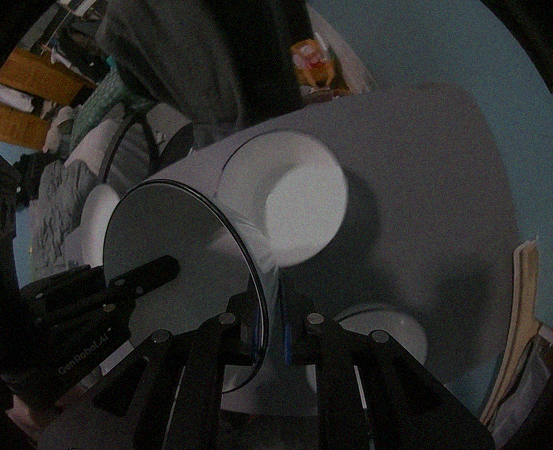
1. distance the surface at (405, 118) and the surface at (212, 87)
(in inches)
12.5 inches
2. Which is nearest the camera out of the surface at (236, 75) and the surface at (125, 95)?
The surface at (236, 75)
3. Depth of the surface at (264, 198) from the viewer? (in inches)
8.9 inches
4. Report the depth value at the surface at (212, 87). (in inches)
12.5 inches
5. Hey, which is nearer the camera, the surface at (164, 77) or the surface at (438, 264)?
The surface at (438, 264)
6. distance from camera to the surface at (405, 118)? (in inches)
7.3 inches
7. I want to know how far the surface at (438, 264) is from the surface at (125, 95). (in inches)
63.1 inches
